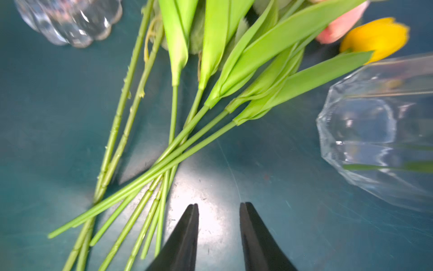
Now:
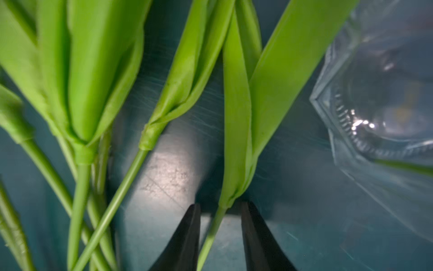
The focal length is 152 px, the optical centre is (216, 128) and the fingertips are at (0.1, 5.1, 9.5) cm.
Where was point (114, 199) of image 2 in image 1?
[193, 139]
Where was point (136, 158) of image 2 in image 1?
[219, 114]
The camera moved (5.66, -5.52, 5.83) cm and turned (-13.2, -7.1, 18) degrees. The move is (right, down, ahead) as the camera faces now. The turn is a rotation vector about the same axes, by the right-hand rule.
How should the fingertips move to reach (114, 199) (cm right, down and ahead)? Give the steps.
In image 1: (193, 139)
Lens distortion: small
Without the rotation = (193, 139) rotated by (13.2, 7.1, -18) degrees = (211, 108)
Parallax in x = 211 − 114 = 97 px
Pixels from centre = 211 − 216 = -5 px
Depth = (focal length × move right − pixels from centre × move ahead) ÷ parallax = (152 × 5.66 − (-5) × 5.83) ÷ 97 = (860.32 − (-29.15)) ÷ 97 = 889.47 ÷ 97 = 9.2 cm
Right of the camera ≈ -6.2 cm
Down from the camera ≈ 4.0 cm
Offset = (right, down, depth) − fingertips = (-6.2, 4.0, 9.2) − (0.1, 5.1, 9.5) = (-6.3, -1.1, -0.3) cm
Between the fingers? no
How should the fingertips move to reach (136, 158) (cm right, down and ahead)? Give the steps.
In image 1: (219, 114)
Lens distortion: small
Without the rotation = (219, 114) rotated by (13.2, 7.1, -18) degrees = (228, 74)
Parallax in x = 228 − 136 = 92 px
Pixels from centre = 228 − 216 = 12 px
Depth = (focal length × move right − pixels from centre × move ahead) ÷ parallax = (152 × 5.66 − 12 × 5.83) ÷ 92 = (860.32 − 69.96) ÷ 92 = 790.36 ÷ 92 = 8.6 cm
Right of the camera = (x − centre x) × depth ÷ focal length = (136 − 216) × 8.6 ÷ 152 = -4.5 cm
Down from the camera = (y − centre y) × depth ÷ focal length = (158 − 128) × 8.6 ÷ 152 = 1.7 cm
Offset = (right, down, depth) − fingertips = (-4.5, 1.7, 8.6) − (0.1, 5.1, 9.5) = (-4.6, -3.4, -0.9) cm
Between the fingers? no
